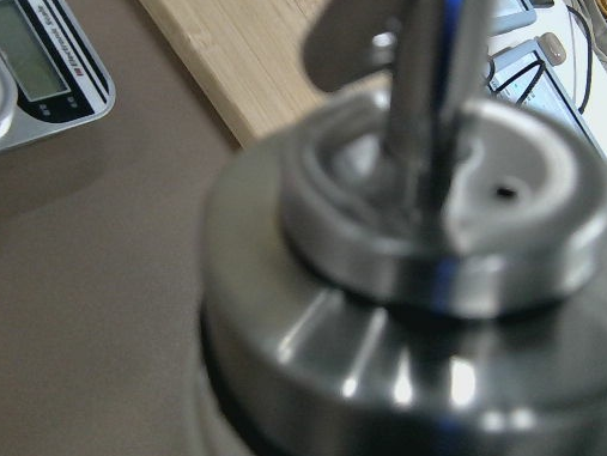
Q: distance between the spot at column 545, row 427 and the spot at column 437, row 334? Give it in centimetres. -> 3.0 centimetres.
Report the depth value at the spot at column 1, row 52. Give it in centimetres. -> 25.7 centimetres.
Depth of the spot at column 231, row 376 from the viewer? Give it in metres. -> 0.135 metres.
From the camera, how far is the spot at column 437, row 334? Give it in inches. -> 5.0 inches.
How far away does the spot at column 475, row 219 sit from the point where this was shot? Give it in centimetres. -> 13.3 centimetres.
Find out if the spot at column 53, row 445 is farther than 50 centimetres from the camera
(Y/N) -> N.
